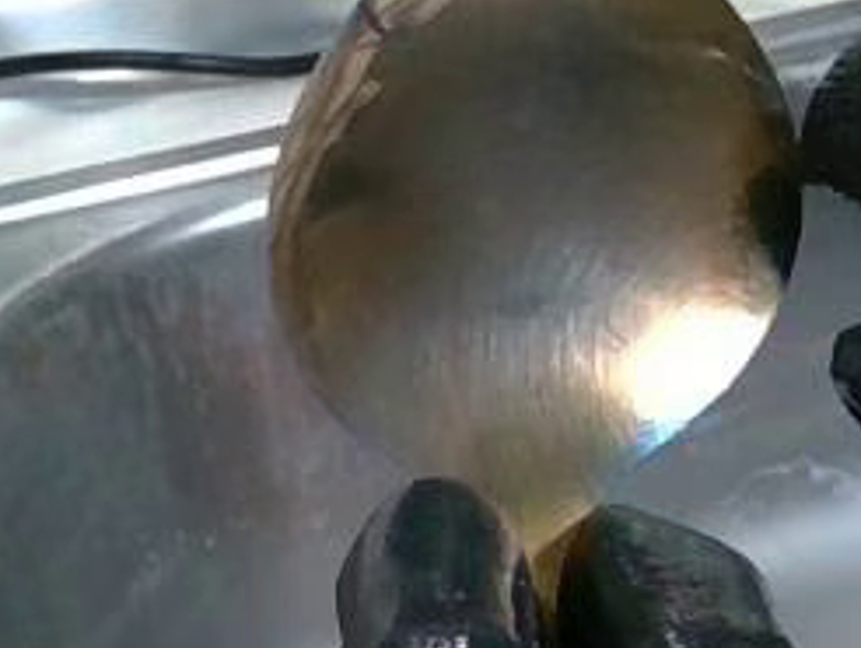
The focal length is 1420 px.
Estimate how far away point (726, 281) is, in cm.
11.3
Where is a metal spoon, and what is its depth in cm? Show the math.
Location: (537, 218)
Edges: (330, 404), (729, 5)
Apparent span = √((729 - 330)² + (404 - 5)²) = 564 px
Real span ≈ 4.8 cm
Distance = focal length · real span / apparent span = 1420 · 4.8 / 564 = 12.1 cm
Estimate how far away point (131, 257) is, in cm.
36.1
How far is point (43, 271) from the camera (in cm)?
34.9
